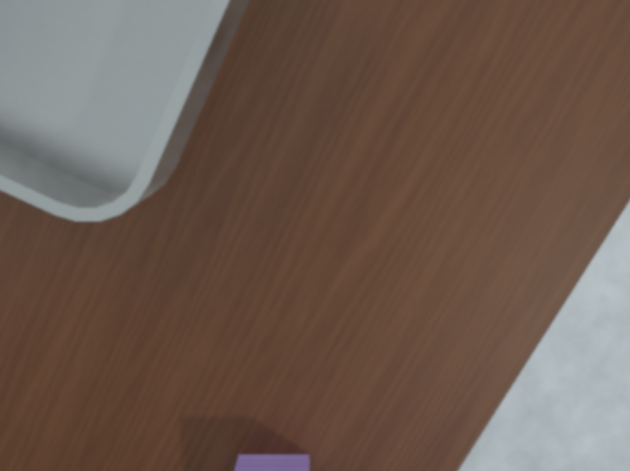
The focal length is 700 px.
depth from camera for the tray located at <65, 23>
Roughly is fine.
0.21 meters
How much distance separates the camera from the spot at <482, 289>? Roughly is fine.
0.22 meters
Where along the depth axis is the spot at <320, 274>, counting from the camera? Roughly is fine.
0.23 meters
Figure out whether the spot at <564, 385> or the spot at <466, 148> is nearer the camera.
The spot at <466, 148>
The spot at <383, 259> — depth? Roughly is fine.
0.22 meters
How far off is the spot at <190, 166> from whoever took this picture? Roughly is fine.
0.22 meters
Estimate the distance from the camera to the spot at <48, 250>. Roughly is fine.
0.23 meters
